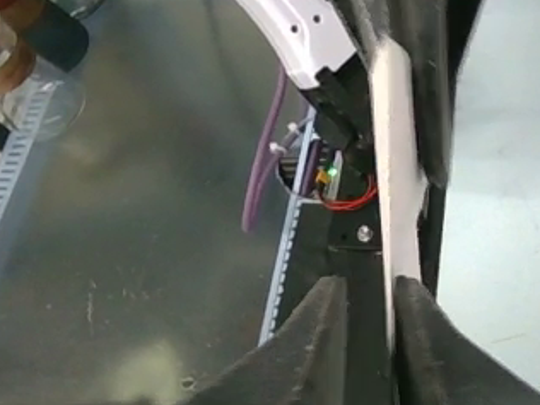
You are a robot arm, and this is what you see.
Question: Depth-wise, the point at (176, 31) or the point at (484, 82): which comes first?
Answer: The point at (484, 82), by the look of it.

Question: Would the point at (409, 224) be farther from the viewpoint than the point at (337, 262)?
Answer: no

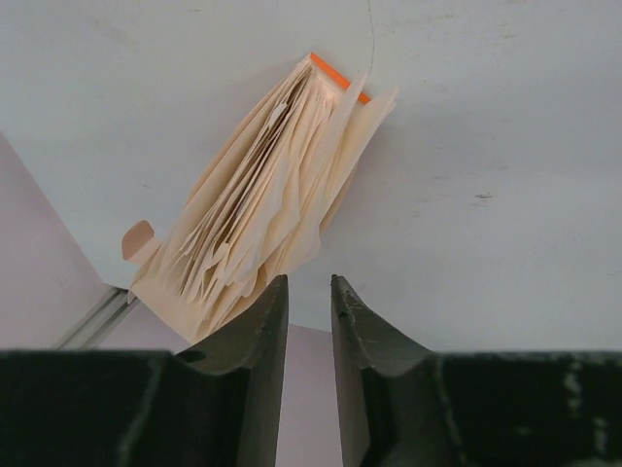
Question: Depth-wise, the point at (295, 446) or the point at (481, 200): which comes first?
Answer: The point at (481, 200), by the look of it.

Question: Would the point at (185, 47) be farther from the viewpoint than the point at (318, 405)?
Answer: no

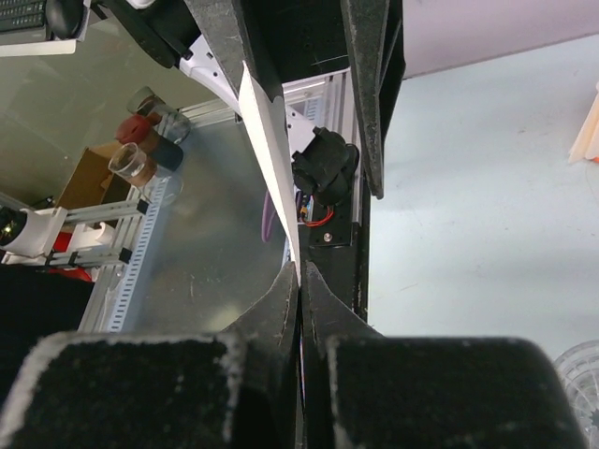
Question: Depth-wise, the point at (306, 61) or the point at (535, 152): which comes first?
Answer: The point at (306, 61), by the look of it.

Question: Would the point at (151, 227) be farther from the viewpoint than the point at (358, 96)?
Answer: yes

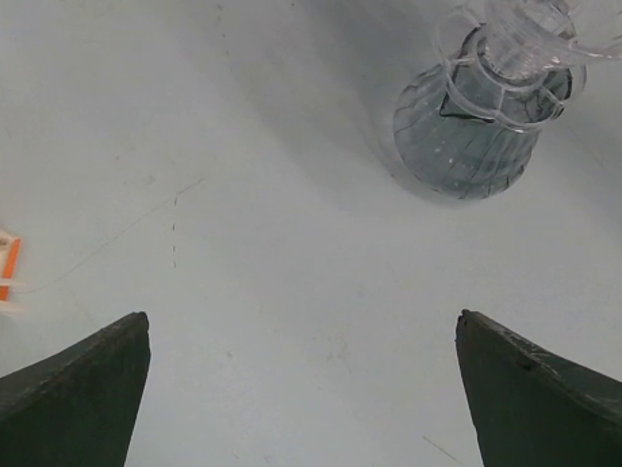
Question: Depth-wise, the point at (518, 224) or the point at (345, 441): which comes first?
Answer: The point at (345, 441), by the look of it.

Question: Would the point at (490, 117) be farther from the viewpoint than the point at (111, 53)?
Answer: no

